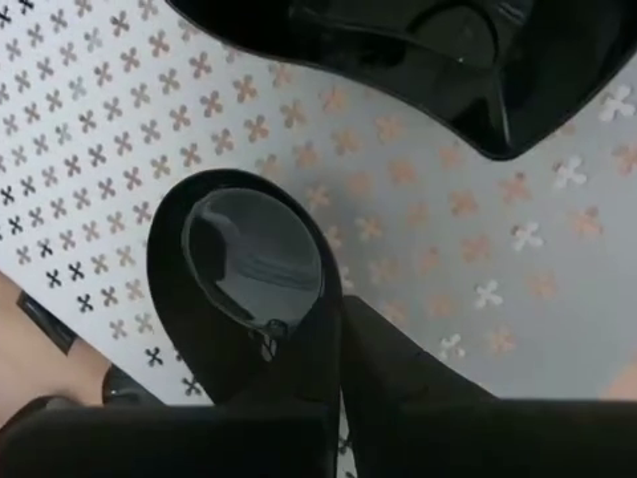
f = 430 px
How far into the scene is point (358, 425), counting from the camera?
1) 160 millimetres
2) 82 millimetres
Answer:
2) 82 millimetres
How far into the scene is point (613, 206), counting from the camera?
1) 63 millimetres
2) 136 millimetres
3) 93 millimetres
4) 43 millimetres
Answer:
3) 93 millimetres
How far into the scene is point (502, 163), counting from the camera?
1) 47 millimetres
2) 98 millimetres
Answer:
2) 98 millimetres
